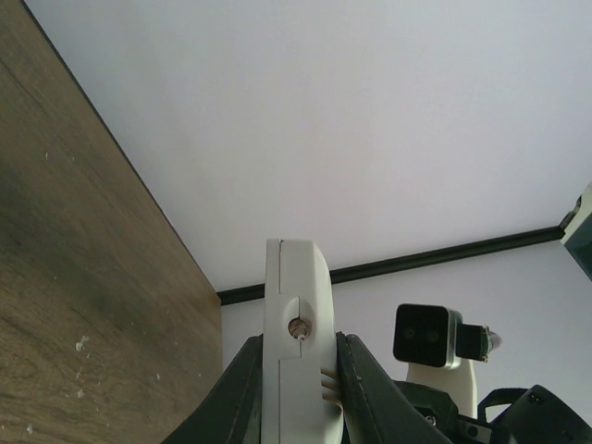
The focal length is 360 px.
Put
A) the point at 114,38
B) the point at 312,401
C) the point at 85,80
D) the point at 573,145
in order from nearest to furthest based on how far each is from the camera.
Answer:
1. the point at 312,401
2. the point at 114,38
3. the point at 85,80
4. the point at 573,145

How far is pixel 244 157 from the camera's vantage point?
63.2 centimetres

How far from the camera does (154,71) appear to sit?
49.2 centimetres

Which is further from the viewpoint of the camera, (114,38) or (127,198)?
(127,198)

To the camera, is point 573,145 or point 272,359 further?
point 573,145

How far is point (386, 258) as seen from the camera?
97.2 centimetres

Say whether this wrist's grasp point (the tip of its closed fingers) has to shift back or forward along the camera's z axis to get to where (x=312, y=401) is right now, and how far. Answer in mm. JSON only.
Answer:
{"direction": "back", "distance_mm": 21}

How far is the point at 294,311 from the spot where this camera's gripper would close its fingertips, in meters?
0.017

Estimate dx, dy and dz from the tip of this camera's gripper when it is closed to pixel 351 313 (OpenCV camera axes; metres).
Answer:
(0.129, 0.188, 0.824)

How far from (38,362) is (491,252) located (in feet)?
3.300

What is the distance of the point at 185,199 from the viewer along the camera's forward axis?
0.685 metres

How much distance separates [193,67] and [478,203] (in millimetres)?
693

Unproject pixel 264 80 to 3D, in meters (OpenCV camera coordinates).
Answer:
(-0.052, -0.211, 0.529)

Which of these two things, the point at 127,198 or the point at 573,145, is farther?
the point at 573,145

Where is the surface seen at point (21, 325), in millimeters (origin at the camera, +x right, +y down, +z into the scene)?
(-224, 80, 288)

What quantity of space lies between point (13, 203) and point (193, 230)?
0.454 meters

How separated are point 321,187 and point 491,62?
13.91 inches

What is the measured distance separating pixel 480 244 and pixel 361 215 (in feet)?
1.303

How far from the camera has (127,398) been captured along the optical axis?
16.33 inches

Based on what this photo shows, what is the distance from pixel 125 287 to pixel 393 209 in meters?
0.571

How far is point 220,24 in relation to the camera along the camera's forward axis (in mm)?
459

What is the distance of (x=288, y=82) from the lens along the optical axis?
53.8cm

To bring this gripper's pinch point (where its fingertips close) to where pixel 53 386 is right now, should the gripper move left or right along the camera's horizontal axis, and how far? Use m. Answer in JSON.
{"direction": "left", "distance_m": 0.213}

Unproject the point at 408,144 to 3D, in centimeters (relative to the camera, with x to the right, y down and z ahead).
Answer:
(20.2, -14.9, 67.2)

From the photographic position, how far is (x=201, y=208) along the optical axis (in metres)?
0.710

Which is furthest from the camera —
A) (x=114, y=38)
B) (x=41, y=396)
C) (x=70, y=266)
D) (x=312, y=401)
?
(x=114, y=38)

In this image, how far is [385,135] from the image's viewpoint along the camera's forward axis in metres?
0.647
